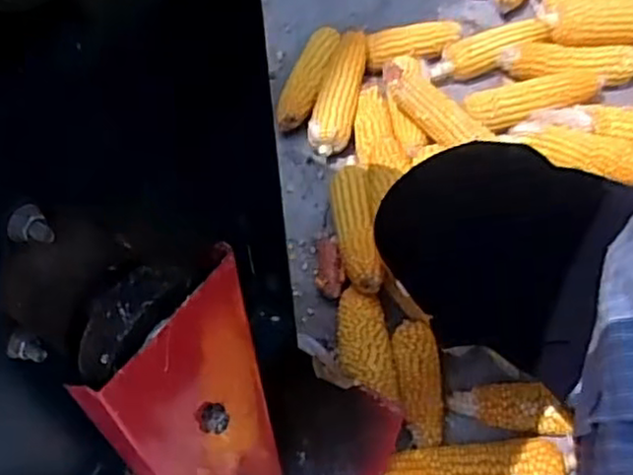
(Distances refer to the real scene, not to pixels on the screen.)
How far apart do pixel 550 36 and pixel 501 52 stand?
71 mm

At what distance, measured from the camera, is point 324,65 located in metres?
1.040

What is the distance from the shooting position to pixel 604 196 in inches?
22.10

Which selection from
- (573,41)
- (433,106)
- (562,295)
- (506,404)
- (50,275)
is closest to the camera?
(50,275)

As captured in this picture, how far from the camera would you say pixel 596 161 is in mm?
926

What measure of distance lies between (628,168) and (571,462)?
42.5cm

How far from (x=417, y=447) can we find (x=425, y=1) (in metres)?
0.814

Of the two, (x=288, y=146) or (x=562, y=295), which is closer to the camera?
(x=562, y=295)

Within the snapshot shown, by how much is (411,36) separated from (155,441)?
73.1 cm

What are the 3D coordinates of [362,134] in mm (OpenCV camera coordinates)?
(60, -138, 959)

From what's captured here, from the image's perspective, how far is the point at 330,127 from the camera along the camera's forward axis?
0.967 meters

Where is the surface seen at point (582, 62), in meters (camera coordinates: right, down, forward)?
(0.383, -0.249, 1.041)

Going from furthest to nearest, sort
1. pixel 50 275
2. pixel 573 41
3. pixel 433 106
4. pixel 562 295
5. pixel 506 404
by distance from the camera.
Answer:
pixel 573 41
pixel 433 106
pixel 506 404
pixel 562 295
pixel 50 275

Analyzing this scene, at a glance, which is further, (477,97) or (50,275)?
(477,97)

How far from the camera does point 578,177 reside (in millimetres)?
574

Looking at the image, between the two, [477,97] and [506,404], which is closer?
[506,404]

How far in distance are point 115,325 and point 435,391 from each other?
516mm

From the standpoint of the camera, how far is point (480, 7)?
121.8cm

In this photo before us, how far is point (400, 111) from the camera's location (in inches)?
38.44

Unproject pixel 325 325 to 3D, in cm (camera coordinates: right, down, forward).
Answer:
(0.8, 10.9, 82.0)

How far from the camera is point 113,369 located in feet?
0.917

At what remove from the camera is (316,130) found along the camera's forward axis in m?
0.961

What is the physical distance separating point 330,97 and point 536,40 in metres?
0.325
